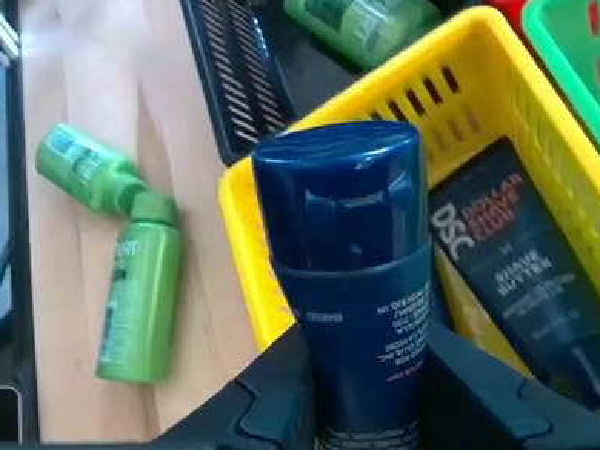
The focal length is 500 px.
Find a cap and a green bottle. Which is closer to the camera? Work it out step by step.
Cap: at (340, 171), depth ≈ 6.7 cm
Green bottle: at (139, 317), depth ≈ 24.4 cm
Comparison: 6.7 < 24.4
Closer: cap
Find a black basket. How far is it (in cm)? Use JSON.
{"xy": [273, 72], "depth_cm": 26.7}
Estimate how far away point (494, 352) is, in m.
0.173
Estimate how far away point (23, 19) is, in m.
0.443
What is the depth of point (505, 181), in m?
0.179
